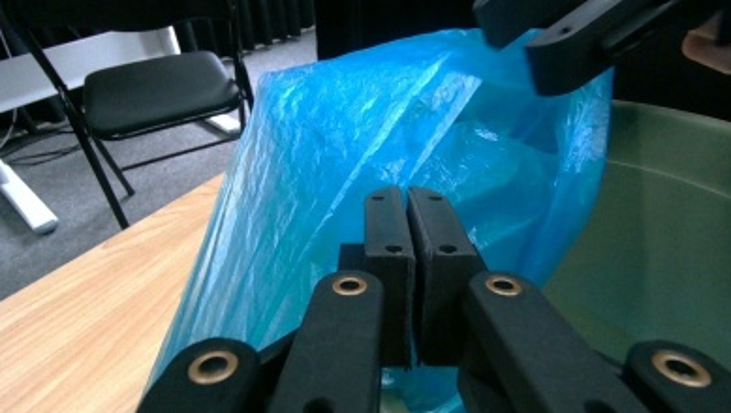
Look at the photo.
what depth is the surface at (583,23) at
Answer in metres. 0.127 metres.
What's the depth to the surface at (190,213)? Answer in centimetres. 44.3 centimetres.
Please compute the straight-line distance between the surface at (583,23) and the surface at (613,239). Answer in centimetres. 15.0 centimetres.
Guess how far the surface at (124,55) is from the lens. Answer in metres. 1.619 metres.
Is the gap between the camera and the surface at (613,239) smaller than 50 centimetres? Yes.
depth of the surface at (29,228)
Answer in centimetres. 131.0 centimetres.
